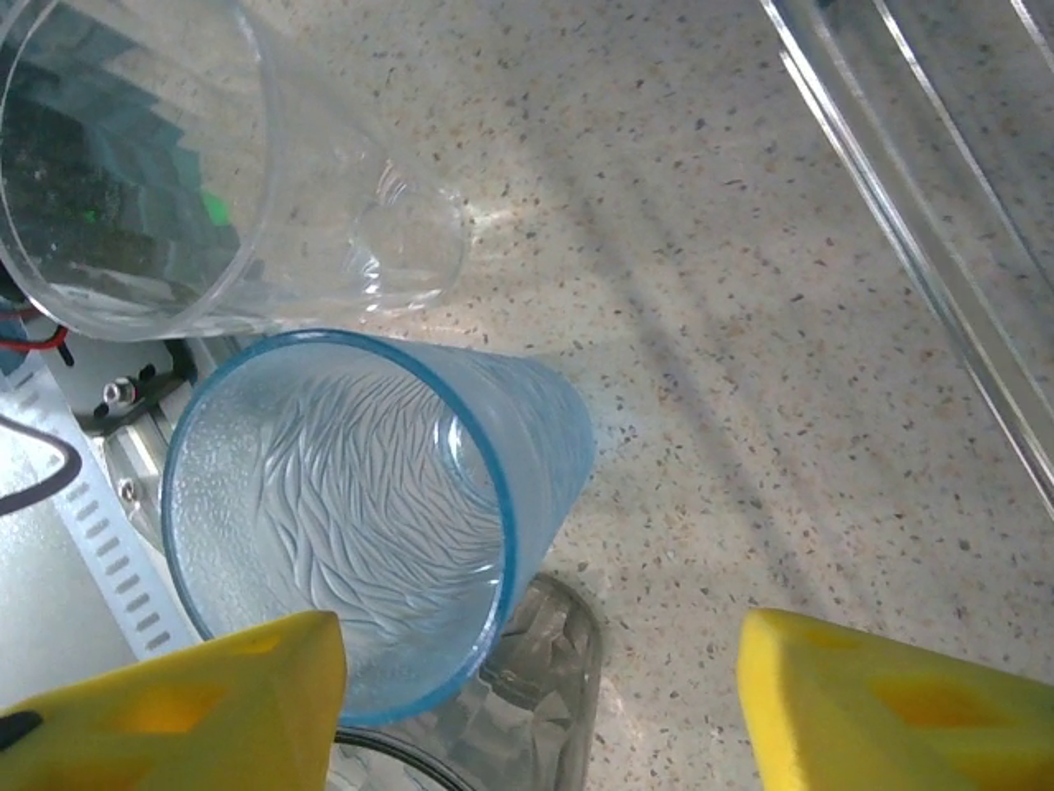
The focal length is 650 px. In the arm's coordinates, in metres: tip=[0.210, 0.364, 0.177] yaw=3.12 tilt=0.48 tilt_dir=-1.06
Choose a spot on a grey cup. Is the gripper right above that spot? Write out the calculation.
Grey cup: pixel (552, 717)
Spot straight below the gripper: (643, 469)
Gap right in the image ≈ -0.017 m
Gap up in the image ≈ -0.055 m
Image right, in the arm's axes = (cos(yaw), sin(yaw)) = (cos(3.12), sin(3.12)) = (-1.000, 0.022)
Image up, in the arm's axes = (-sin(yaw), cos(yaw)) = (-0.022, -1.000)
Move = gap right × image right + gap up × image up = -0.017 × (-1.000, 0.022) + (-0.055) × (-0.022, -1.000) = (0.018, 0.055) m
Goal = tip + move = (0.210, 0.364) + (0.018, 0.055) = (0.228, 0.419) m
Distance to move = √(0.018² + 0.055²) = 0.058 m
Lined up (within 0.02 m)? 0.058 ≥ 0.02, so no
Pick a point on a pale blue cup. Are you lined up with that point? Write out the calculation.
Pale blue cup: pixel (379, 511)
Spot straight below the gripper: (643, 469)
Gap right in the image ≈ -0.077 m
Gap up in the image ≈ -0.005 m
Image right, in the arm's axes = (cos(yaw), sin(yaw)) = (cos(3.12), sin(3.12)) = (-1.000, 0.022)
Image up, in the arm's axes = (-sin(yaw), cos(yaw)) = (-0.022, -1.000)
Move = gap right × image right + gap up × image up = -0.077 × (-1.000, 0.022) + (-0.005) × (-0.022, -1.000) = (0.077, 0.003) m
Goal = tip + move = (0.210, 0.364) + (0.077, 0.003) = (0.287, 0.367) m
Distance to move = √(0.077² + 0.003²) = 0.077 m
Lined up (within 0.02 m)? 0.077 ≥ 0.02, so no
